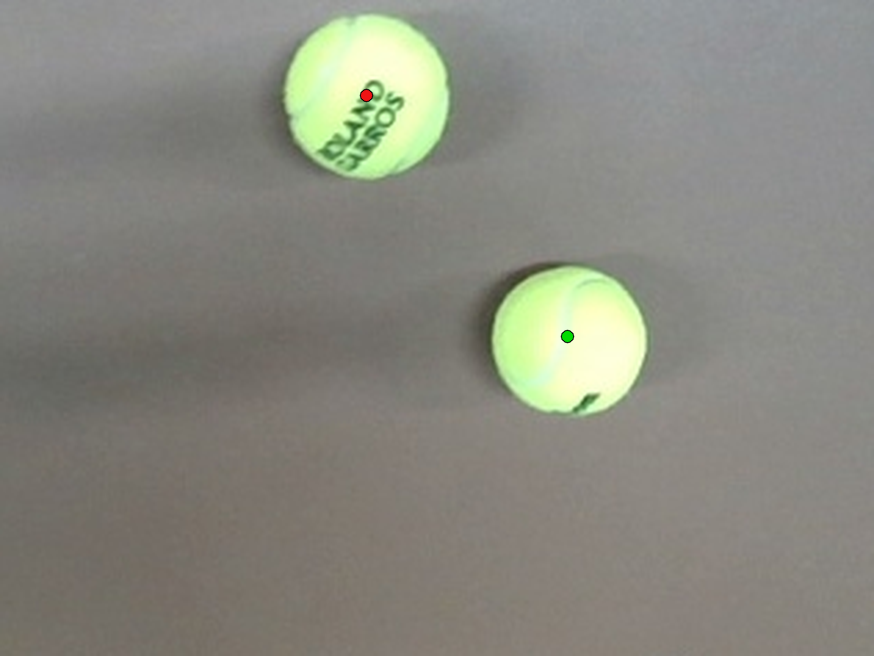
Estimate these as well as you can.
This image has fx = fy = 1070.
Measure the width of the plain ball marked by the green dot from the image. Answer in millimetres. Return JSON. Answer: {"value_mm": 69}
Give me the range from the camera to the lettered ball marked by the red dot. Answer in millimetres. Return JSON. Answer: {"value_mm": 428}
